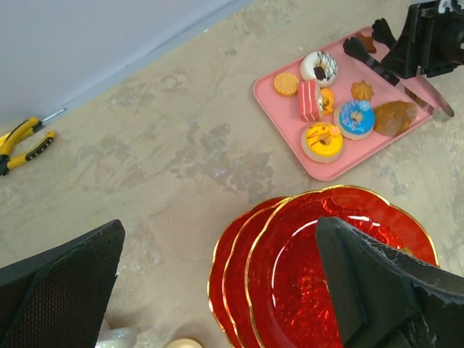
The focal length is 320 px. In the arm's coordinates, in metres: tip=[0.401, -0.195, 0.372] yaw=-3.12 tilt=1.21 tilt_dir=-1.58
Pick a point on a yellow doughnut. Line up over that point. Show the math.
Yellow doughnut: pixel (321, 140)
Spot straight below the gripper: (221, 276)
Gap right in the picture ≈ 0.159 m
Gap up in the picture ≈ 0.212 m
Picture right, in the arm's axes = (cos(yaw), sin(yaw)) = (cos(-3.12), sin(-3.12)) = (-1.000, -0.022)
Picture up, in the arm's axes = (-sin(yaw), cos(yaw)) = (0.022, -1.000)
Move = gap right × picture right + gap up × picture up = 0.159 × (-1.000, -0.022) + 0.212 × (0.022, -1.000) = (-0.154, -0.215) m
Goal = tip + move = (0.401, -0.195) + (-0.154, -0.215) = (0.247, -0.410) m
Distance to move = √((-0.154)² + (-0.215)²) = 0.264 m
Lined up before moving (within 0.02 m)? 0.264 ≥ 0.02, so no
